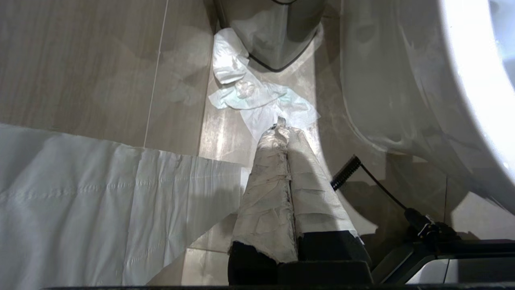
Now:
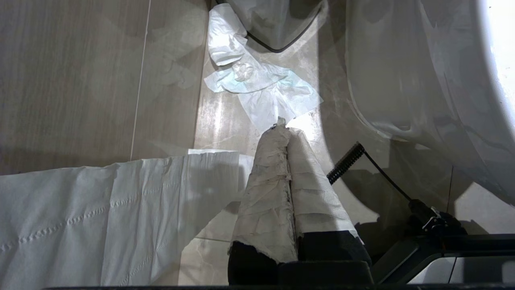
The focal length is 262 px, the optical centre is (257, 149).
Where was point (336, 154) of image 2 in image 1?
[334, 167]
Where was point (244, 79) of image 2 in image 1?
[246, 97]
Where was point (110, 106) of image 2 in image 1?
[126, 114]
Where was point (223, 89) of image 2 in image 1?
[226, 106]
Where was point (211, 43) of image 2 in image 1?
[216, 64]
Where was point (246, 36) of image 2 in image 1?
[248, 57]
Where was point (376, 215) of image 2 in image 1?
[375, 226]
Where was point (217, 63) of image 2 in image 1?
[221, 82]
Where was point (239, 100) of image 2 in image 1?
[242, 116]
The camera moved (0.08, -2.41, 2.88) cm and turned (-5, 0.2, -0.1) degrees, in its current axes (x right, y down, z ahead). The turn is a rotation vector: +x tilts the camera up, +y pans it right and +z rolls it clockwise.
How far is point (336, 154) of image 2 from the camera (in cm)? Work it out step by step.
Match in image 1: (334, 167)
Lens distortion: small
Corrected for the turn = (334, 167) rotated by (5, -0.2, 0.1) degrees = (333, 144)
Disparity in y = 144 − 154 = -10 px
Pixels from centre = 144 − 149 = -5 px
Depth = (focal length × move down − pixels from centre × move ahead) ÷ disparity = (262 × (-2.41) − (-5) × 2.88) ÷ (-10) = (-631.42 − (-14.4)) ÷ (-10) = -617.02 ÷ (-10) = 61.7 cm
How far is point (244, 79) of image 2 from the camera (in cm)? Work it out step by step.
Match in image 1: (246, 97)
Lens distortion: small
Corrected for the turn = (246, 97) rotated by (5, -0.2, 0.1) degrees = (245, 73)
Disparity in y = 73 − 79 = -6 px, too small to triangulate
Depth by eye ≈ 61.0 cm
